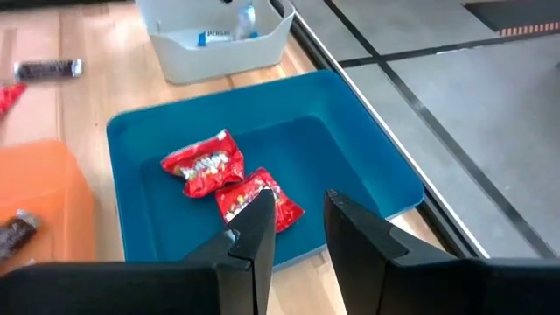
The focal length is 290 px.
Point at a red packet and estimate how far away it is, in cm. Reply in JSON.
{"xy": [206, 162], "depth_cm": 30.5}
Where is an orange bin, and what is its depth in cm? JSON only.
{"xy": [44, 185], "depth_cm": 27.8}
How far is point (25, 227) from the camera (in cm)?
24.8
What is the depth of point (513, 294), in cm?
3.6
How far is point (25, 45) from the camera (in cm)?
40.2
